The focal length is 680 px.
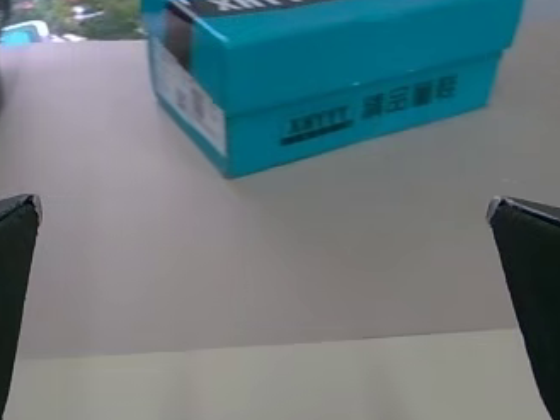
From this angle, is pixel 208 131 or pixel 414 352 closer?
pixel 414 352

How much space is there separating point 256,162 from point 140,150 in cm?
8.3

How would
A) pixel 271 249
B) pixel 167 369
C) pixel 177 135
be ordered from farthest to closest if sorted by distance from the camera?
pixel 177 135 > pixel 271 249 > pixel 167 369

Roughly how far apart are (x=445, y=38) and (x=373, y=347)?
0.217 m

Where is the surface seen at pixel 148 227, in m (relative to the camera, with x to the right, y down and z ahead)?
(-0.074, 0.010, 0.378)

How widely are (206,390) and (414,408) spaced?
0.085m

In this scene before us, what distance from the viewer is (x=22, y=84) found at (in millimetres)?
526

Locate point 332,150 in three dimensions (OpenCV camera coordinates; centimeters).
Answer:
(3.4, -4.0, 44.9)

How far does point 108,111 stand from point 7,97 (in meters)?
0.087

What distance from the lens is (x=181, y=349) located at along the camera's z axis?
303 mm

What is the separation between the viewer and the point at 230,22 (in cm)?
38.7

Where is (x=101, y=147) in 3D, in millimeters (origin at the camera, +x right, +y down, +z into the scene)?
(-122, -43, 448)

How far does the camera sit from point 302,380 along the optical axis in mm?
293

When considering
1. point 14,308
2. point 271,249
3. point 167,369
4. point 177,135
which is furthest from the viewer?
point 177,135

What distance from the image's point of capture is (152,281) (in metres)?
0.342

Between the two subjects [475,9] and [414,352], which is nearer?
[414,352]

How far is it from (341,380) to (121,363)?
0.314 ft

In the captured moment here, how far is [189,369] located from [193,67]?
196 mm

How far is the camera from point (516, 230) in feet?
0.336

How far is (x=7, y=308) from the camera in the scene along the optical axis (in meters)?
0.087

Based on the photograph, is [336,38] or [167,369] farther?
[336,38]

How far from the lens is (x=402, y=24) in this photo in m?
0.408

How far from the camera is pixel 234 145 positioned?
40.1 cm
